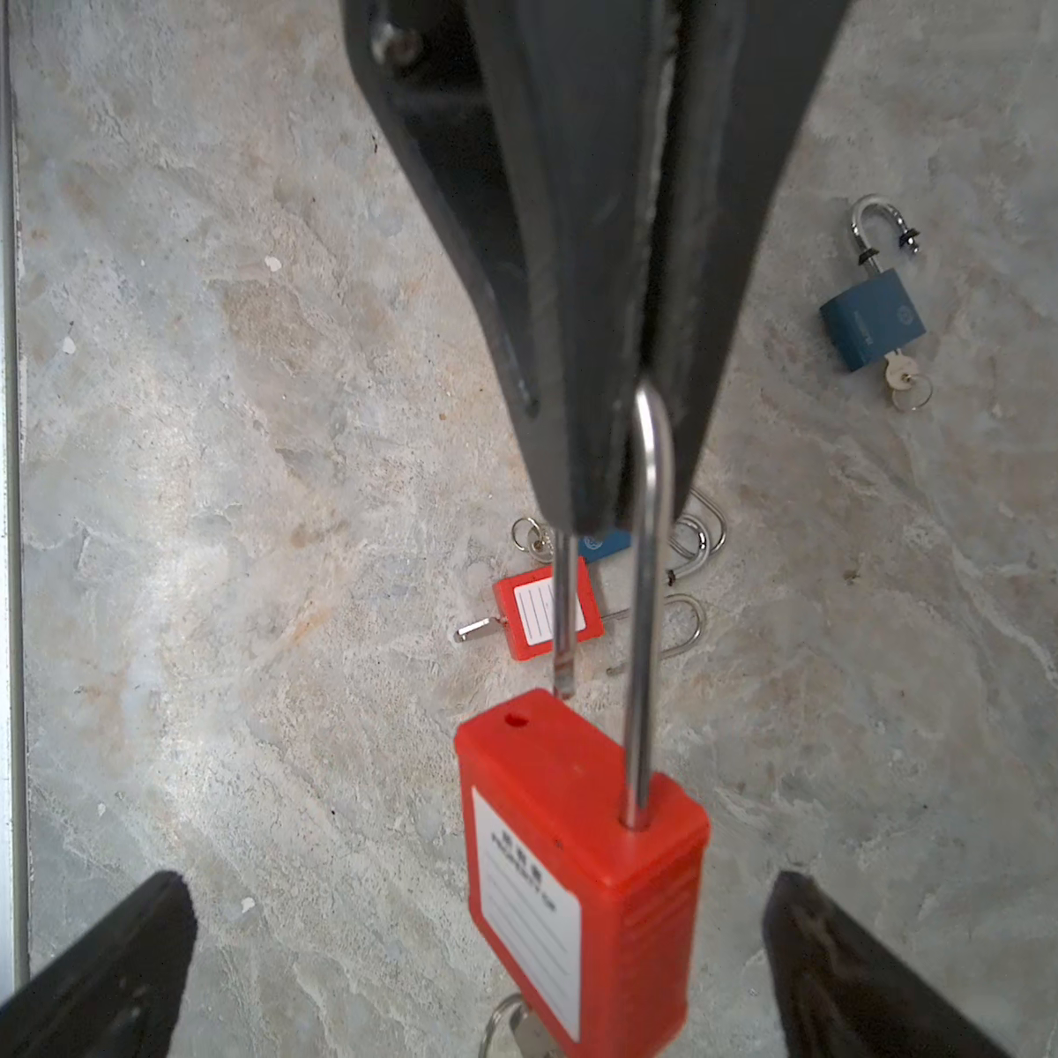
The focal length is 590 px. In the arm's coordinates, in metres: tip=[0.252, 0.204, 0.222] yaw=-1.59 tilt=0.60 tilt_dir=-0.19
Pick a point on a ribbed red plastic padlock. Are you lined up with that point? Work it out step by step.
Ribbed red plastic padlock: pixel (581, 852)
Where the gripper would land if it went straight down: (408, 731)
Error right in the picture ≈ 0.014 m
Error up in the picture ≈ 0.014 m (measured parallel to the ground, though from here the point appears below the landing spot)
Picture right, in the arm's axes = (cos(yaw), sin(yaw)) = (cos(-1.59), sin(-1.59)) = (-0.019, -1.000)
Picture up, in the arm's axes = (-sin(yaw), cos(yaw)) = (1.000, -0.019)
Move = error right * picture right + error up * picture up = 0.014 * (-0.019, -1.000) + 0.014 * (1.000, -0.019) = (0.014, -0.014) m
Target = tip + move = (0.252, 0.204) + (0.014, -0.014) = (0.266, 0.190) m
Distance to move = sqrt(0.014^2 + (-0.014)^2) = 0.01980 m
Lined up (within 0.02 m)? 0.01980 < 0.02, so yes
